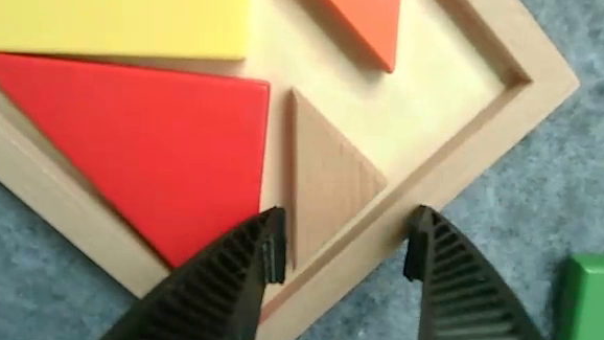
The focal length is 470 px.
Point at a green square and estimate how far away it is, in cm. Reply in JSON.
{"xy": [600, 300], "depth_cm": 13.1}
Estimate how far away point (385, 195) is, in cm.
12.9
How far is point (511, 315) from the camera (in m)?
0.087
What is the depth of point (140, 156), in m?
0.115
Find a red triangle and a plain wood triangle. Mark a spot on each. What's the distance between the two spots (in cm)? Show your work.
Red triangle: at (167, 143), depth ≈ 11.6 cm
Plain wood triangle: at (338, 180), depth ≈ 12.5 cm
Gap across the image ≈ 4.3 cm
Depth gap = 12.5 - 11.6 = 0.9 cm
Distance = √(gap across the image² + depth gap²) = √(4.3² + 0.9²) = 4.4 cm
